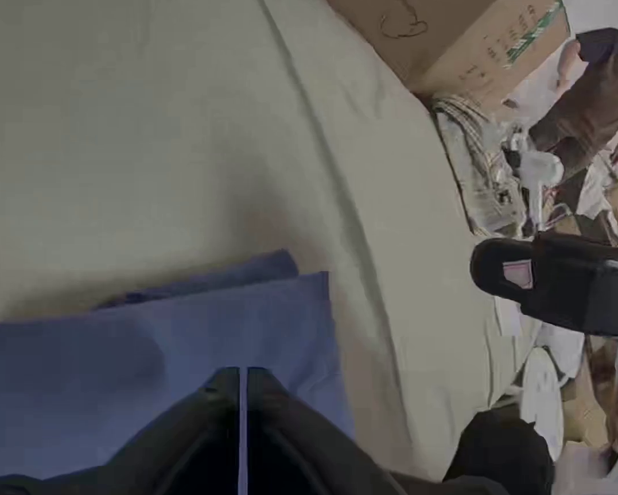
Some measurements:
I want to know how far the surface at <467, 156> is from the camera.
25 inches
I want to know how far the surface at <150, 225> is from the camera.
9 inches
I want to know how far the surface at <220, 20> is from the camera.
16 inches
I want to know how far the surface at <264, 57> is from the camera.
16 inches
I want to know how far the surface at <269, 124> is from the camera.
13 inches
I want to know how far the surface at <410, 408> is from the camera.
11 inches
